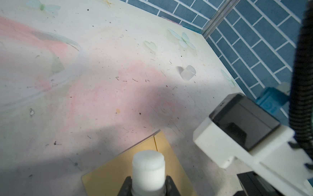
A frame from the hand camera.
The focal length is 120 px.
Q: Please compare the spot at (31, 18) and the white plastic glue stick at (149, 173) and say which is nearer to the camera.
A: the white plastic glue stick at (149, 173)
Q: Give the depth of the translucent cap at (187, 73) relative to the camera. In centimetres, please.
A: about 29.7 cm
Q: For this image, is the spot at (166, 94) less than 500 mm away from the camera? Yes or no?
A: yes
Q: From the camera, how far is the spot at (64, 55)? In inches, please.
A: about 6.3 in
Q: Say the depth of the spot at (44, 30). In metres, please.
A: about 0.164 m
